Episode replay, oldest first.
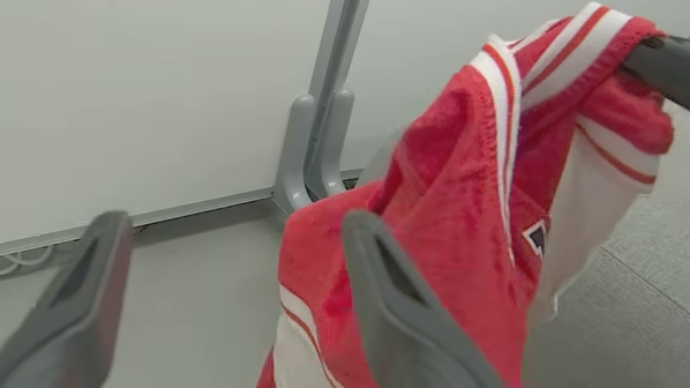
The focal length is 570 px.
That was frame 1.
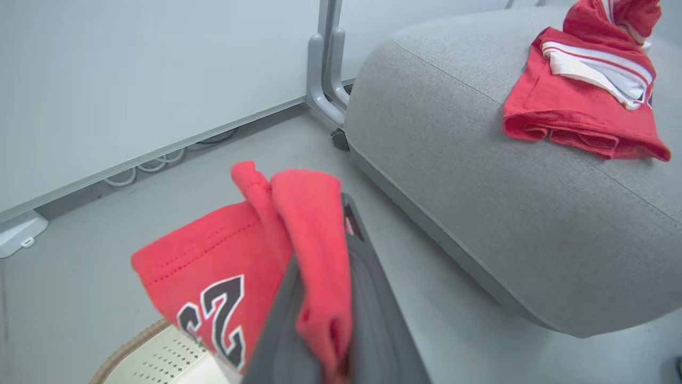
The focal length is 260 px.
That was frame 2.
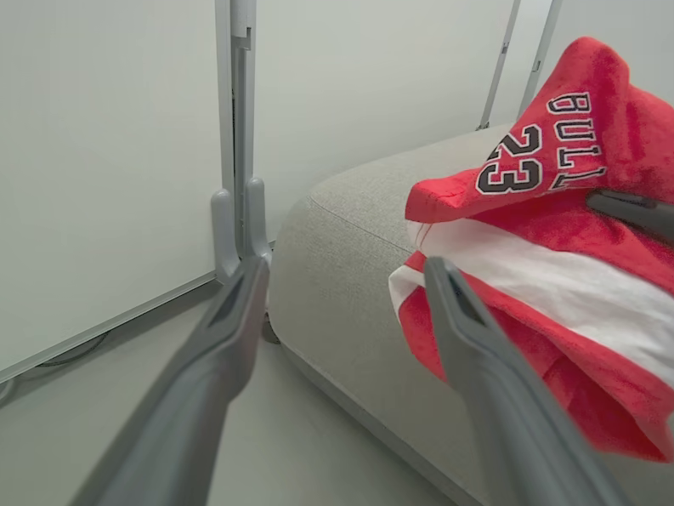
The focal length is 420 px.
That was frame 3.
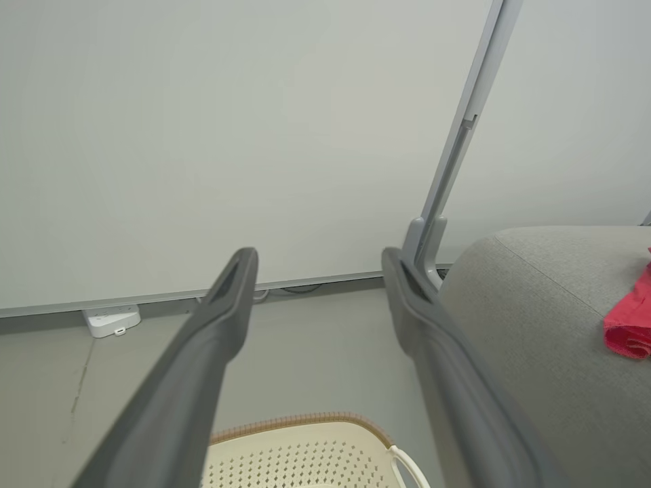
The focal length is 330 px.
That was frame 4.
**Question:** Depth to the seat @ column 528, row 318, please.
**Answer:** Roughly 19.1 in.

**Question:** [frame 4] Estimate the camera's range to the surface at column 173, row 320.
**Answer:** Roughly 28.8 in from the viewpoint.

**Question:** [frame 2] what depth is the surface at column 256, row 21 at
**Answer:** Depth: 19.8 in.

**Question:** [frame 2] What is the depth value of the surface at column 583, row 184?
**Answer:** I'd estimate 11.0 in.

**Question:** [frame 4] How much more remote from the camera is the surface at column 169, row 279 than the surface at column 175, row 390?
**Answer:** Around 24.1 in deeper.

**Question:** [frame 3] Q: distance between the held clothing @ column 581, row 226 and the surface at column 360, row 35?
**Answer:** 30.5 in

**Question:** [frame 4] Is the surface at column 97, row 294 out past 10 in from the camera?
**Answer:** Yes

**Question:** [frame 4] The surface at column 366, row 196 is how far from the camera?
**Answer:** I'd estimate 29.3 in.

